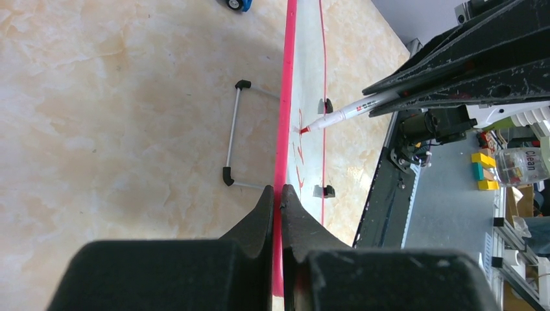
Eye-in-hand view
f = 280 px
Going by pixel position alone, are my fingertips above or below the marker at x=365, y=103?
Below
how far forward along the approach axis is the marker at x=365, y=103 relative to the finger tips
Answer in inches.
3.2 in
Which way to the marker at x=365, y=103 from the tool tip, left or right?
Right
